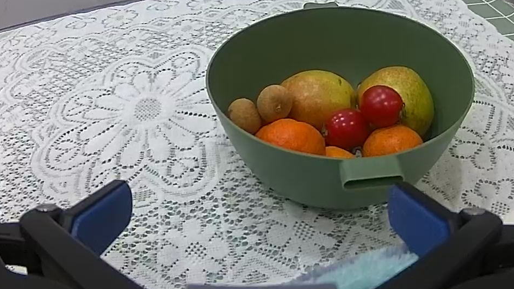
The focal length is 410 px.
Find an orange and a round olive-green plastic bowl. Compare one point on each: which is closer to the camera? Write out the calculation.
Orange: at (287, 133), depth: about 25.6 cm
Round olive-green plastic bowl: at (350, 42), depth: about 37.9 cm
Compare the depths: 25.6 < 37.9
Closer to the camera: orange
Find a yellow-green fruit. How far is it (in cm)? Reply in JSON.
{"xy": [417, 116], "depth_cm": 29.1}
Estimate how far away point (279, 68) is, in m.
0.37
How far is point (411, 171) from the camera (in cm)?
23.6
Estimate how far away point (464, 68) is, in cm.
28.1
